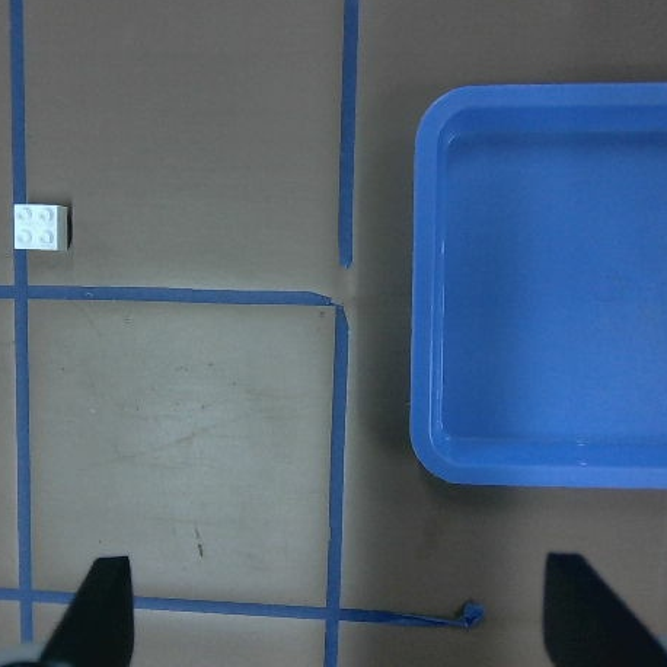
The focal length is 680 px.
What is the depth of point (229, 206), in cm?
49.0
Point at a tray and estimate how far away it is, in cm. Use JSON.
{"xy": [581, 289], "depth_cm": 47.4}
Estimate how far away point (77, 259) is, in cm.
50.4
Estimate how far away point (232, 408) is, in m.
0.505
